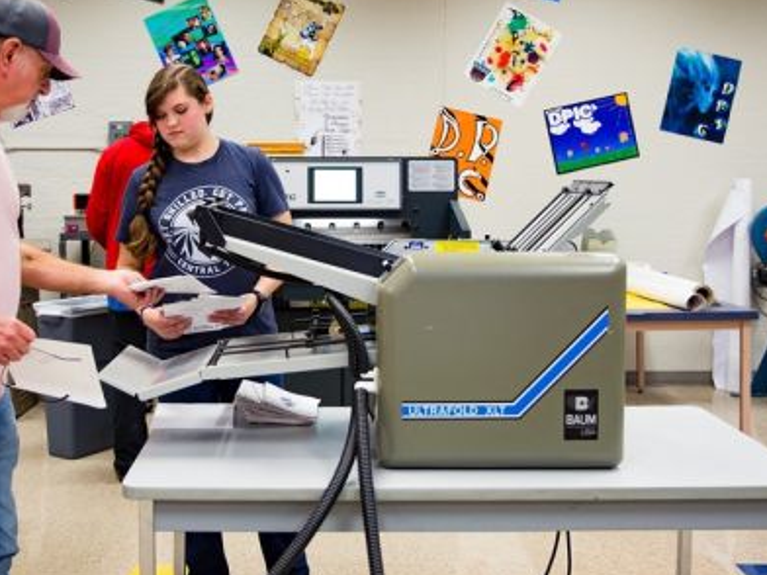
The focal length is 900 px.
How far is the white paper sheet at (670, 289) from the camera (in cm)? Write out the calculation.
Opposite edges: (626, 274), (713, 302)
Actual size ≈ 33.1 cm
Size in the image = √((713 - 626)² + (302 - 274)²) = 91 px
Distance = focal length × actual size / size in the image = 900 × 33.1 / 91 = 327.4 cm
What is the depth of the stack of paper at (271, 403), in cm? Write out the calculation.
Opposite edges: (232, 403), (319, 404)
Actual size ≈ 15.8 cm
Size in the image = √((319 - 232)² + (404 - 403)²) = 87 px
Distance = focal length × actual size / size in the image = 900 × 15.8 / 87 = 163.4 cm
